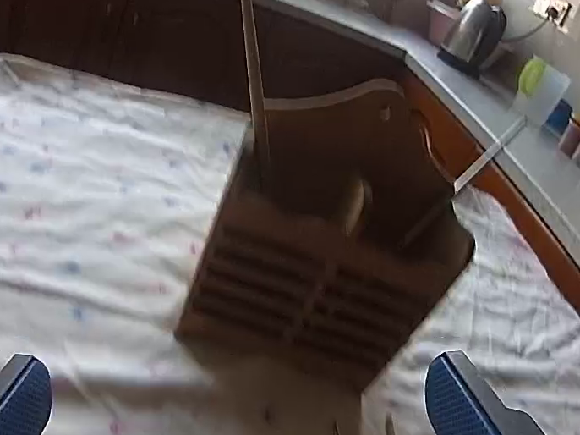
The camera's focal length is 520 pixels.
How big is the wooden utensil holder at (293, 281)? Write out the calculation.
Real size ≈ 19.0 cm
Edge pixels: (298, 366), (394, 84)
Size in pixels = √((394 − 298)² + (366 − 84)²) = 298 px
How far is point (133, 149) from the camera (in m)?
0.49
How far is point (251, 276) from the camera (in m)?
0.30
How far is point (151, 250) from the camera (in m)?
0.39
